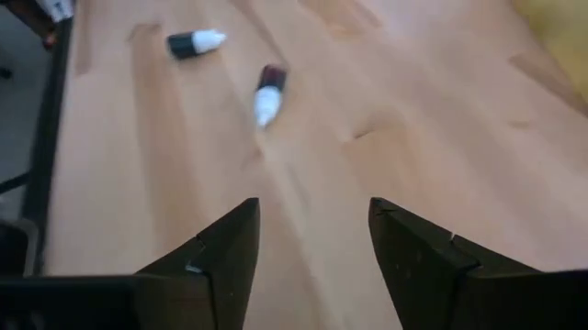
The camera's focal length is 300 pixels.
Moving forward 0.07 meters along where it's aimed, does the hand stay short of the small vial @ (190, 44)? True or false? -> True.
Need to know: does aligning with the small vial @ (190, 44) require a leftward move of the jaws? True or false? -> True.
